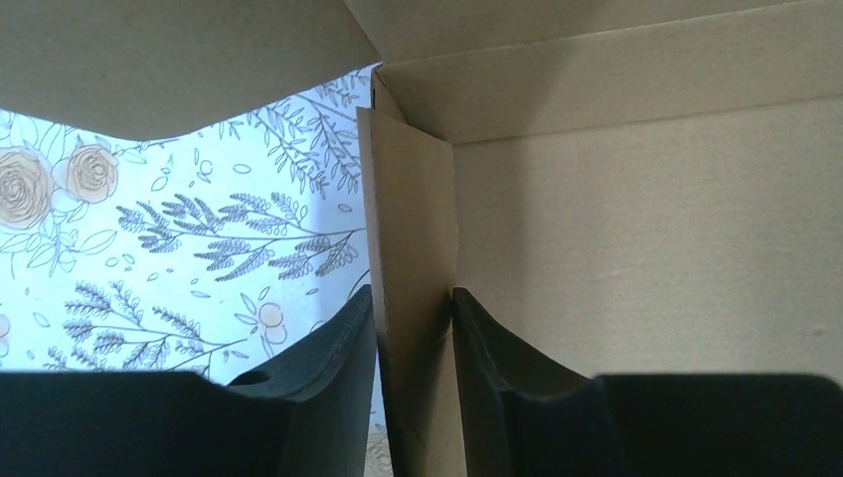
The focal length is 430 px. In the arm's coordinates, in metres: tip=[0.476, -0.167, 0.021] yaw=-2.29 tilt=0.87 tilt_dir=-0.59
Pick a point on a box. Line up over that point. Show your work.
Box: pixel (601, 136)
Going straight down, the gripper lands at: (417, 296)
Offset right in the image ≈ 0.062 m
Offset up in the image ≈ 0.055 m
Image right, in the arm's axes = (cos(yaw), sin(yaw)) = (cos(-2.29), sin(-2.29)) = (-0.659, -0.752)
Image up, in the arm's axes = (-sin(yaw), cos(yaw)) = (0.752, -0.659)
Move = offset right · image right + offset up · image up = 0.062 · (-0.659, -0.752) + 0.055 · (0.752, -0.659) = (0.001, -0.083) m
New position = tip + move = (0.476, -0.167) + (0.001, -0.083) = (0.477, -0.250) m
Length of the move = √(0.001² + (-0.083)²) = 0.083 m
Lined up already (within 0.02 m)? 0.083 ≥ 0.02, so no
